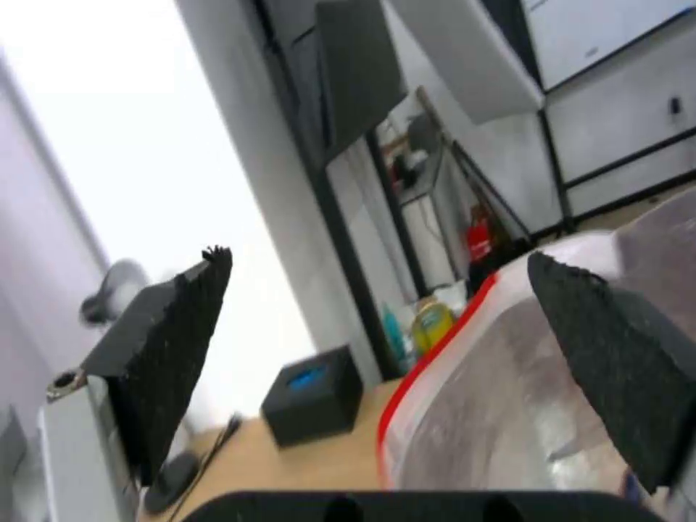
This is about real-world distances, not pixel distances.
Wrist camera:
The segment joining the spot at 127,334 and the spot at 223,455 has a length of 0.982 m.
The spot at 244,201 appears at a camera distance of 0.795 m.
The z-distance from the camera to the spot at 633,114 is 2.542 m.
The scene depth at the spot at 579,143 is 2.698 m.
